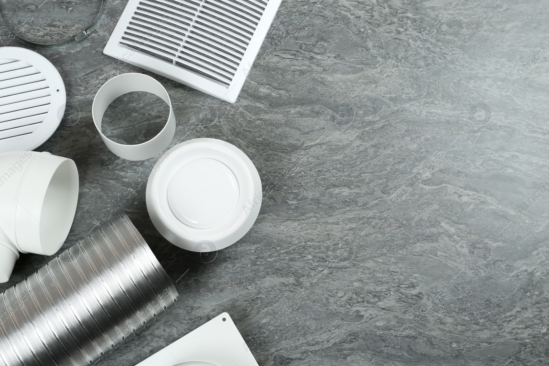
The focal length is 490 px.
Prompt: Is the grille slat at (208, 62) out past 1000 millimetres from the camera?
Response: no

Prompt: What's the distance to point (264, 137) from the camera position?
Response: 644 millimetres

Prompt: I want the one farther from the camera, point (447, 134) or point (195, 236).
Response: point (447, 134)

